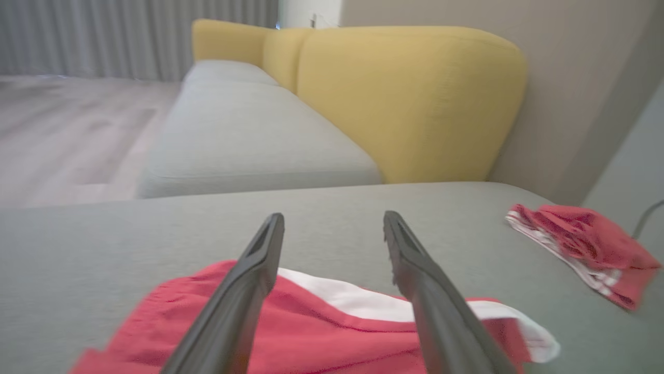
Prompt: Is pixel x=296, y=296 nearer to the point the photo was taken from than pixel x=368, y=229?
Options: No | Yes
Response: Yes

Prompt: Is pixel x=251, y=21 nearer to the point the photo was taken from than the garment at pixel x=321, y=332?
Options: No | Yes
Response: No

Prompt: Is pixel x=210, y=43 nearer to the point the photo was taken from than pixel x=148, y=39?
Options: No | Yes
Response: Yes

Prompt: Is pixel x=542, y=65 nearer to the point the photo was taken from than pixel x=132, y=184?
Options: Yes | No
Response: Yes

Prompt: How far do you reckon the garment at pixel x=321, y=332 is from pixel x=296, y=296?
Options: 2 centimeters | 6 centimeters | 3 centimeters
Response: 3 centimeters

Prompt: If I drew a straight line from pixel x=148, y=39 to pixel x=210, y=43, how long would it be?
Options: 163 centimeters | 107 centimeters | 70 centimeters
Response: 107 centimeters

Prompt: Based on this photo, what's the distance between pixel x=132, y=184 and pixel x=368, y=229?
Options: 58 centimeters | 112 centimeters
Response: 112 centimeters

